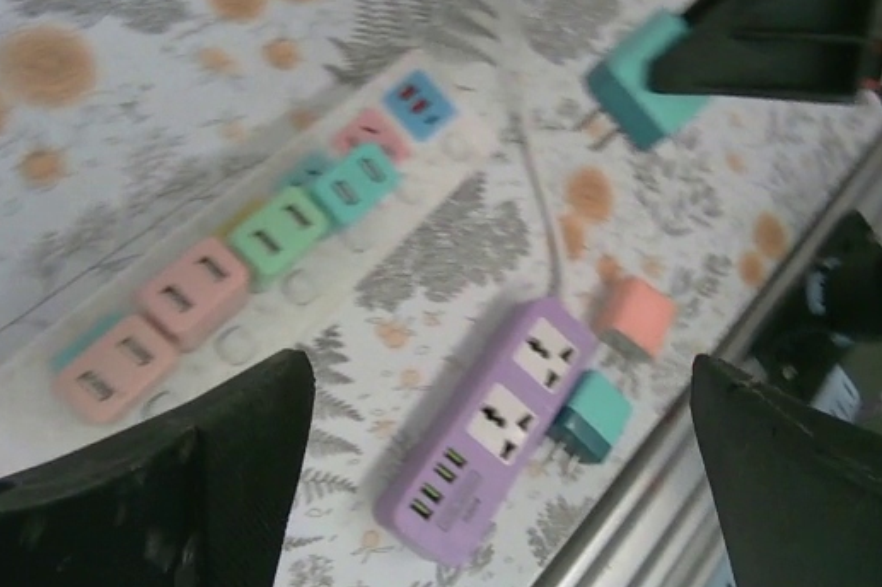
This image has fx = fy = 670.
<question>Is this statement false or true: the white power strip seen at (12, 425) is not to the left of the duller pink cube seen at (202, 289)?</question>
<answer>false</answer>
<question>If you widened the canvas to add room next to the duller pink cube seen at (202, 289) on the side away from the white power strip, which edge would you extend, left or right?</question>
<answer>right</answer>
